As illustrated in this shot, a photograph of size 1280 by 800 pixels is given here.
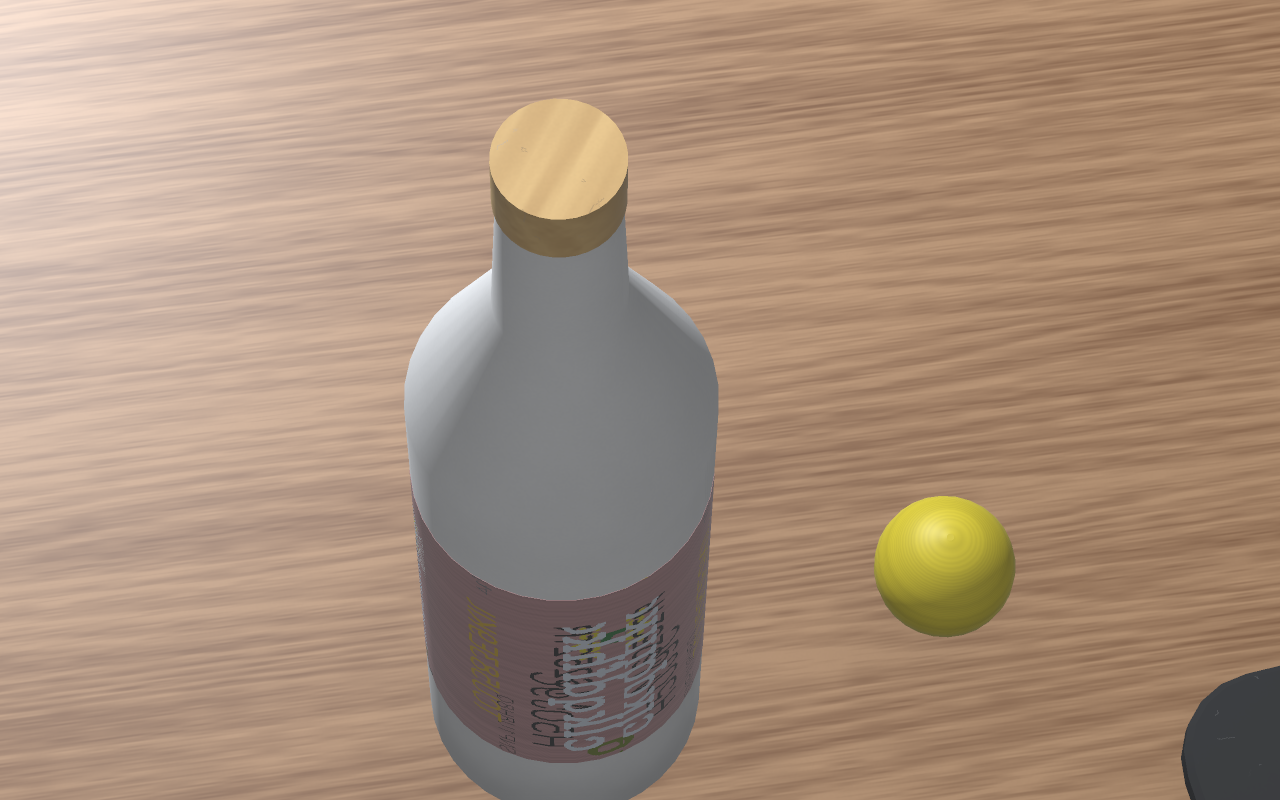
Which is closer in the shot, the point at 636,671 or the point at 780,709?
the point at 636,671

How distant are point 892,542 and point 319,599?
0.17 m

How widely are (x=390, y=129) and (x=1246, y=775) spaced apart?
1.060 ft

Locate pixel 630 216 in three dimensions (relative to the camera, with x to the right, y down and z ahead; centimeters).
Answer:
(-0.3, -5.5, 119.4)

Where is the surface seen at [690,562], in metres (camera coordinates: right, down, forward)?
(0.013, 0.041, 0.998)

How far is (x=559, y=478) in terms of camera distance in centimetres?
93.0

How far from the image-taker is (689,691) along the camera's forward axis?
3.557 feet

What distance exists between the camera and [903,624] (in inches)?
44.71

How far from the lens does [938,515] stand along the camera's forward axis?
1.11 meters

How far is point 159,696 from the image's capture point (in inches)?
44.21

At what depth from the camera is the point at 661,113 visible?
3.968 feet

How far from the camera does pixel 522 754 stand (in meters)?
1.07

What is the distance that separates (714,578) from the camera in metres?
1.14

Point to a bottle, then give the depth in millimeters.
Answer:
[562,484], 931 millimeters

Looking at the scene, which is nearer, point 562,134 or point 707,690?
point 562,134

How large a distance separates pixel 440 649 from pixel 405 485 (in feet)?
0.37

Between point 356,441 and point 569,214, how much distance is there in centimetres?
32.1
